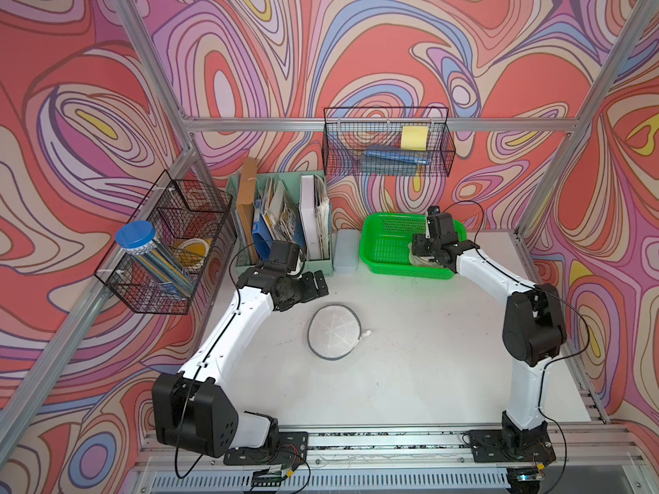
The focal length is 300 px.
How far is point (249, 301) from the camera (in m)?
0.523
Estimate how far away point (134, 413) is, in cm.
73.8
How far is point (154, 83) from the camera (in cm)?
79.7
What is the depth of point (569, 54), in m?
0.789
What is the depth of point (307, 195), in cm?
96.8
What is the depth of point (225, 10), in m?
0.723
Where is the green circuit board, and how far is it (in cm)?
(264, 477), 73.5 cm
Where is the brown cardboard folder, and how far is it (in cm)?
(247, 195), 85.8 cm
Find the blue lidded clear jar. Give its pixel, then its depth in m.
(139, 239), 0.578 m
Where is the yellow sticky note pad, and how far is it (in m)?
(413, 138), 0.905 m
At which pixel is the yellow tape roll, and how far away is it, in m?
(192, 253), 0.713 m
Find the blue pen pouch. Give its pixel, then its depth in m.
(387, 154), 0.892 m
